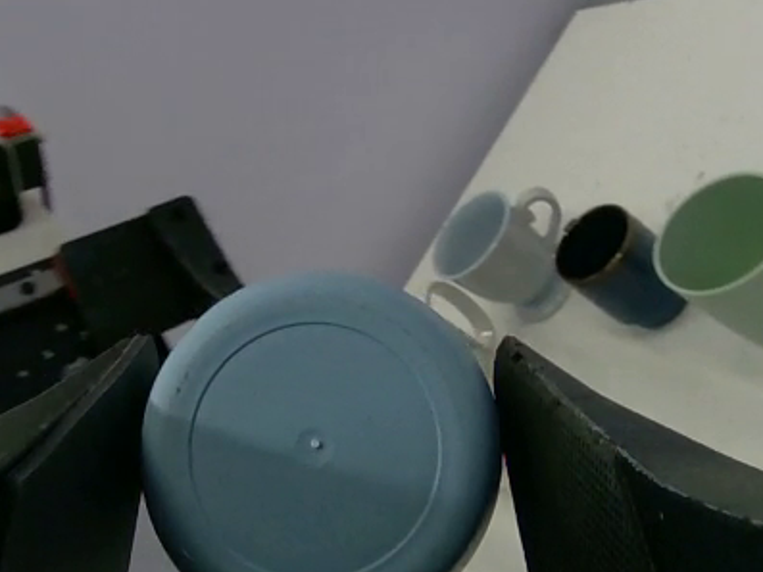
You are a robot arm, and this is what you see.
Q1. Would a ruler show the dark mug at (x=604, y=256) as wider than 4cm? Answer in JSON.
A1. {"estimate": true}

Q2. Which is farther from the spot the photo was taken from, the pale green cup at (x=740, y=250) or the dark mug at (x=604, y=256)? Answer in JSON.
A2. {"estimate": "dark mug"}

Q3. What's the spatial distance between the pale green cup at (x=740, y=250) and the dark mug at (x=604, y=256)? In centimetres, please. No need to be exact. Answer in JSON.
A3. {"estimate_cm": 11}

Q4. What's the real length of the dark mug at (x=604, y=256), longest dimension? In centimetres, please. No need to be exact. Answer in JSON.
A4. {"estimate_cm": 9}

